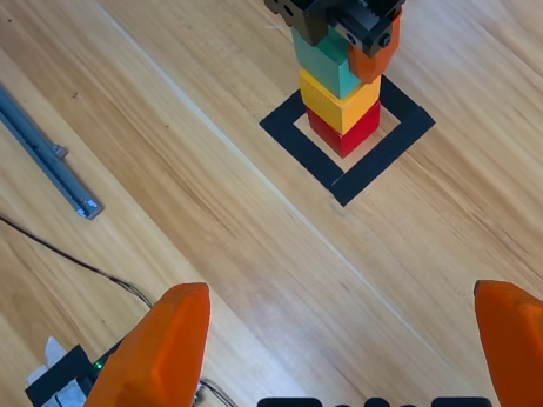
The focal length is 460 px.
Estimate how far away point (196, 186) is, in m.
0.378
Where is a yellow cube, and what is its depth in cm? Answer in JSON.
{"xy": [341, 114], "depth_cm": 30.7}
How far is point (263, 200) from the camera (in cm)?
37.2
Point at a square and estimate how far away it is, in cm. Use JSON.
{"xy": [343, 185], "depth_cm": 36.9}
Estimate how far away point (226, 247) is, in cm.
36.8
